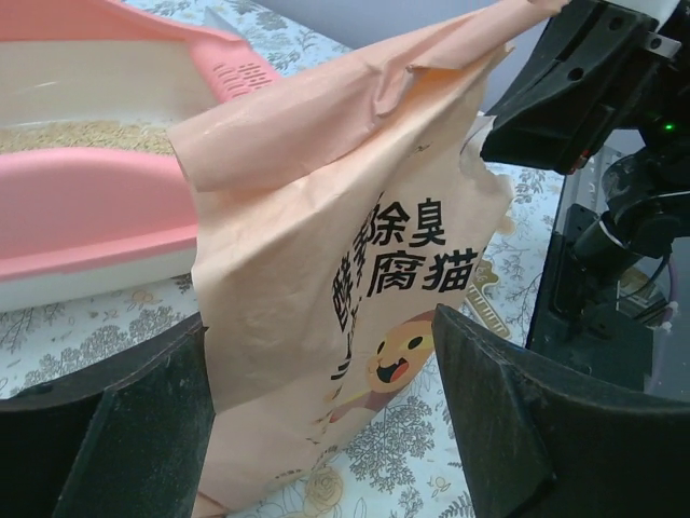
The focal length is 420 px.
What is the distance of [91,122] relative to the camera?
46.6 centimetres

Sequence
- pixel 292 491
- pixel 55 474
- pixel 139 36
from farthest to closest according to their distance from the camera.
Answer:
pixel 139 36, pixel 292 491, pixel 55 474

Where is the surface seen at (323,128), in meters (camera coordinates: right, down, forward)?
(-0.004, -0.039, 0.122)

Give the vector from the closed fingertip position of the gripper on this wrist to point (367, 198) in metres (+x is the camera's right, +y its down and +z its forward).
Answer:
(0.010, -0.037, -0.024)

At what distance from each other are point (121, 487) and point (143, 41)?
471 millimetres

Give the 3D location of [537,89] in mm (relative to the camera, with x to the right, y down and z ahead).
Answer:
(125, -108, 261)

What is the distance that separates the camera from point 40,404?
0.063m

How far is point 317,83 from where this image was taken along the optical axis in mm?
120

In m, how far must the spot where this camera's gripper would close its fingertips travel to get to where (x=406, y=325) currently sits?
0.092

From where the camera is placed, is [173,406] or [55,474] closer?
[55,474]

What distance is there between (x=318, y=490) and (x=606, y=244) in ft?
1.259

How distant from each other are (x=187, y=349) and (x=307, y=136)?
0.219 ft

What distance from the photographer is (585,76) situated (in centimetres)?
24.7

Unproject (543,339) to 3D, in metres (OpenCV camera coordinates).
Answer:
(0.211, 0.078, 0.428)

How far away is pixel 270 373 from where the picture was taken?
142mm

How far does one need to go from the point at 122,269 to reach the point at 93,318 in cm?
6.2

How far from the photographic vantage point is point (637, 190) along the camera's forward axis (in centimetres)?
39.3

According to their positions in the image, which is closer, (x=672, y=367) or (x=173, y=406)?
(x=173, y=406)

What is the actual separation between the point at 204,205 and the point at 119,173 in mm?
174

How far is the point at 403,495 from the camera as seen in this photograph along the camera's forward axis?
30.9cm

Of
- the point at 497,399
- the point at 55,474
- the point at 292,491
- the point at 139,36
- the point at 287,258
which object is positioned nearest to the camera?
the point at 55,474

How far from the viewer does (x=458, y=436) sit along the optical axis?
0.123 metres

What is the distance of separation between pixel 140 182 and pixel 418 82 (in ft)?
0.662

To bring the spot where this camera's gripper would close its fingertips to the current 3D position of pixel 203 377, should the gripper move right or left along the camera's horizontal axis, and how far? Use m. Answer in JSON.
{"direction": "left", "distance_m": 0.037}

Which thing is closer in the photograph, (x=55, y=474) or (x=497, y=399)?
(x=55, y=474)

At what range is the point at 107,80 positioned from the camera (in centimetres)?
45.0

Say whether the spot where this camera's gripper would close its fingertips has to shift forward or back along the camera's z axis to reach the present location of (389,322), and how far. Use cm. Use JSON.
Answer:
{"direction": "forward", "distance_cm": 7.2}
